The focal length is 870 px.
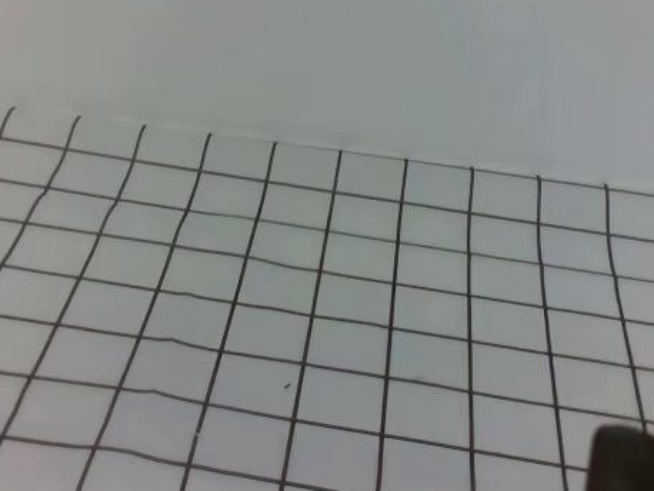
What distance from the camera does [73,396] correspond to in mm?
436

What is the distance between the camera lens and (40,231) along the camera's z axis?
1.704ft

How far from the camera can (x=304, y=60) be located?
59.2 centimetres

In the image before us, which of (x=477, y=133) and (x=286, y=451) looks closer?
(x=286, y=451)

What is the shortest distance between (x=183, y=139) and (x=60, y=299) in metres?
0.17

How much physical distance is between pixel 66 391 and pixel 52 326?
0.05 meters

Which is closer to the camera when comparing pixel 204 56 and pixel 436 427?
pixel 436 427

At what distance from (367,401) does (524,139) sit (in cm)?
25.3

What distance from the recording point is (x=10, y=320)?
464 mm

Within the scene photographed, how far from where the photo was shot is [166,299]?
0.50 meters

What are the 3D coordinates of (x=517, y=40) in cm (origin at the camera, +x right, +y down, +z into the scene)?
(12.2, -13.2, 56.9)

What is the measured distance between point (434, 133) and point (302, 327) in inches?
7.94

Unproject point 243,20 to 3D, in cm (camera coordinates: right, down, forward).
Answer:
(-5.5, -14.8, 57.4)

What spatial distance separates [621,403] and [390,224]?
0.593 ft

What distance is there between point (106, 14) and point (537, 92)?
0.962 ft

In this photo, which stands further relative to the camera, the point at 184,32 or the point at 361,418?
the point at 184,32

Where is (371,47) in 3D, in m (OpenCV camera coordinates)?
(0.030, -0.131, 0.581)

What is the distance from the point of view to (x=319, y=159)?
2.037 feet

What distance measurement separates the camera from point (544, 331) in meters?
0.53

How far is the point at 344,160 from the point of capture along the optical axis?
0.62m

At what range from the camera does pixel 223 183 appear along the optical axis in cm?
58.6
